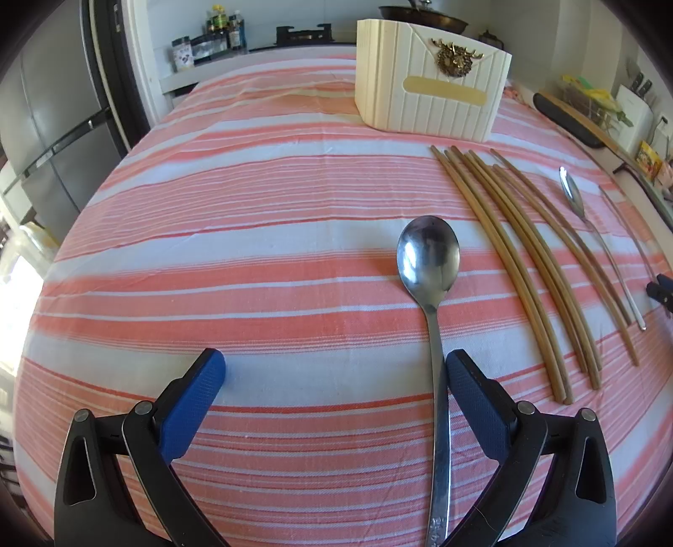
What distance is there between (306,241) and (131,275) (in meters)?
0.122

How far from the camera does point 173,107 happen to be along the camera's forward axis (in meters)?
0.522

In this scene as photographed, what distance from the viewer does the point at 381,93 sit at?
8.12 inches

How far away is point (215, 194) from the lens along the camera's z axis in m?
0.177

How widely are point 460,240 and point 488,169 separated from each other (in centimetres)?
11.5

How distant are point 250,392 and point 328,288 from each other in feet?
0.208

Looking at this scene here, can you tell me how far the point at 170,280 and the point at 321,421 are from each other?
0.115 metres

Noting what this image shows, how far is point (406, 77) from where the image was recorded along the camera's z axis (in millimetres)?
187

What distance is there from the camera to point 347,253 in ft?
0.472

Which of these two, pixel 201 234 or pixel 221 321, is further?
pixel 201 234

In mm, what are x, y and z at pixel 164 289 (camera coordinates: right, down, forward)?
(-100, 7, 130)

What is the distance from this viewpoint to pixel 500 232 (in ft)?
0.504

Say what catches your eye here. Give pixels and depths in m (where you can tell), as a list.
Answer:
- large steel spoon (428, 260): 0.123 m
- white ribbed box (428, 80): 0.187 m
- slimmer spoon (574, 198)

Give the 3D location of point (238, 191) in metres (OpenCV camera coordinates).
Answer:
(-0.072, -0.066, 0.178)

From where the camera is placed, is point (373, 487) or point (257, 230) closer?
point (373, 487)

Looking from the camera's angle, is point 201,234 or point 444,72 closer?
point 201,234

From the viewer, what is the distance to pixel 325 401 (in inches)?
3.93

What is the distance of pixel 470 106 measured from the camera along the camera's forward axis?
0.204 metres
